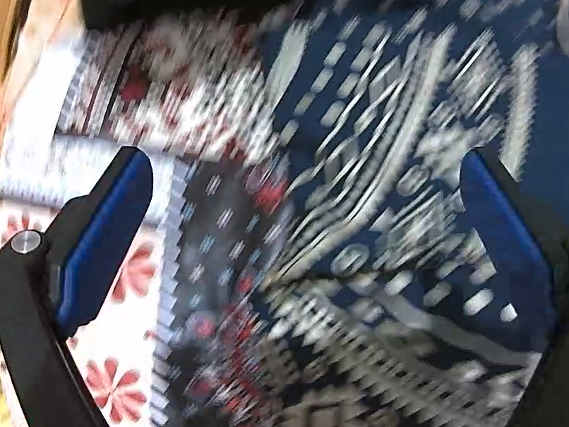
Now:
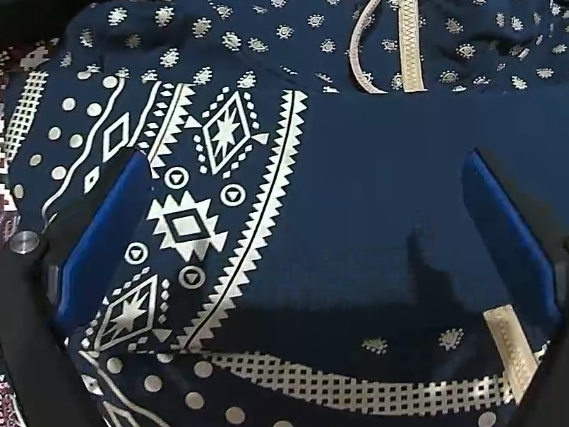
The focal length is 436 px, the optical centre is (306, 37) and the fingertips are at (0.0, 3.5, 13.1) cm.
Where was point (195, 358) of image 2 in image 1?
[470, 268]
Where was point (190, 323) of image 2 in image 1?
[468, 236]
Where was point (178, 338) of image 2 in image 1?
[460, 250]
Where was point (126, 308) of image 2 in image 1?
[409, 229]
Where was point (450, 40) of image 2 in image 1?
out of view
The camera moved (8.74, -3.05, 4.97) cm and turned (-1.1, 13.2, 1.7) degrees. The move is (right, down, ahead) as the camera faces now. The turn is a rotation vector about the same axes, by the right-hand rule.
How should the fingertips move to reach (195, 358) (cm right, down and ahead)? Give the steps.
Match in image 1: (470, 268)
Lens distortion: too large to triangulate
Depth by eye ~ 14.2 cm
Right of the camera ~ -4.6 cm
Down from the camera ~ 13.4 cm
From the fingertips = (right, down, depth) - fingertips = (-4.6, 13.4, 14.2) - (0.0, 3.5, 13.1) = (-4.6, 9.9, 1.1) cm
Is that point where the fingertips would close? no
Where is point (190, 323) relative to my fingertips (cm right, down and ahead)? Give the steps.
Match in image 1: (468, 236)
Lens distortion: too large to triangulate
Depth by eye ~ 15.1 cm
Right of the camera ~ -4.9 cm
Down from the camera ~ 12.1 cm
From the fingertips = (right, down, depth) - fingertips = (-4.9, 12.1, 15.1) - (0.0, 3.5, 13.1) = (-4.9, 8.6, 2.0) cm
Is that point where the fingertips would close? no
